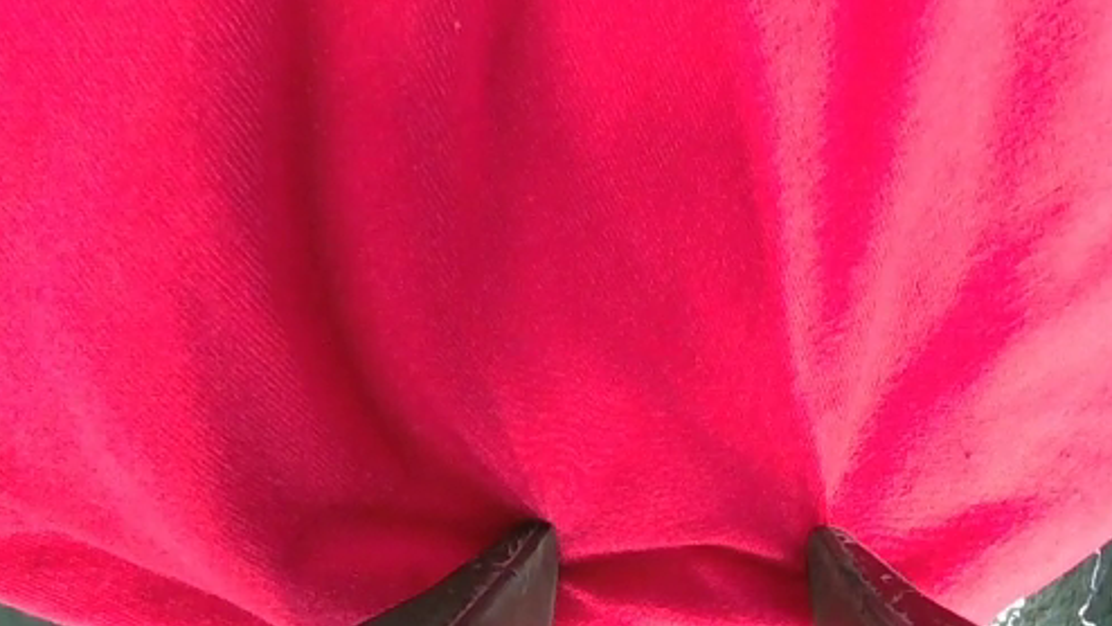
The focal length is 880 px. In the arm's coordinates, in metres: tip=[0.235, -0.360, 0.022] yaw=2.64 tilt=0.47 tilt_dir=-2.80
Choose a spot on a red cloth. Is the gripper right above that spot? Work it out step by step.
Red cloth: pixel (685, 226)
Going straight down, the gripper lands at: (674, 549)
Gap right in the picture ≈ 0.001 m
Gap up in the picture ≈ 0.056 m
Picture right, in the arm's axes = (cos(yaw), sin(yaw)) = (cos(2.64), sin(2.64)) = (-0.877, 0.481)
Picture up, in the arm's axes = (-sin(yaw), cos(yaw)) = (-0.481, -0.877)
Move = gap right × picture right + gap up × picture up = 0.001 × (-0.877, 0.481) + 0.056 × (-0.481, -0.877) = (-0.028, -0.049) m
Target = tip + move = (0.235, -0.360) + (-0.028, -0.049) = (0.207, -0.409) m
Distance to move = √((-0.028)² + (-0.049)²) = 0.056 m
Lined up (within 0.02 m)? 0.056 ≥ 0.02, so no
